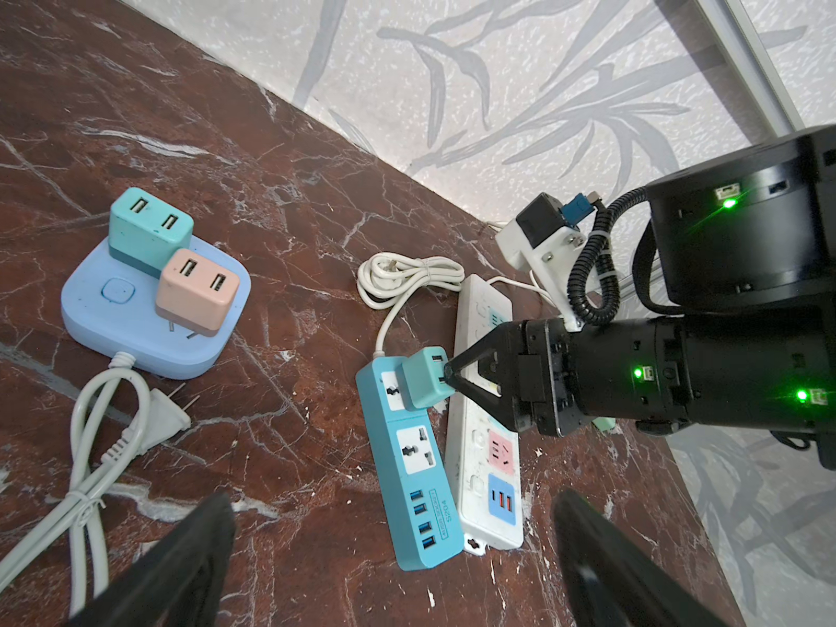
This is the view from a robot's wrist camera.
> Determine the physical width of the blue power strip at (425, 525).
(A) 9.1 cm
(B) 23.0 cm
(C) 14.4 cm
(D) 5.7 cm
D
> If you measured straight from the plug at (198, 286) to the blue power strip at (425, 525) with a ruler, what would you get?
(A) 35.3 cm
(B) 23.4 cm
B
> Determine whether the blue power strip at (425, 525) or the light-blue cube socket at (149, 227) is closer to the camera.
(A) the light-blue cube socket
(B) the blue power strip
A
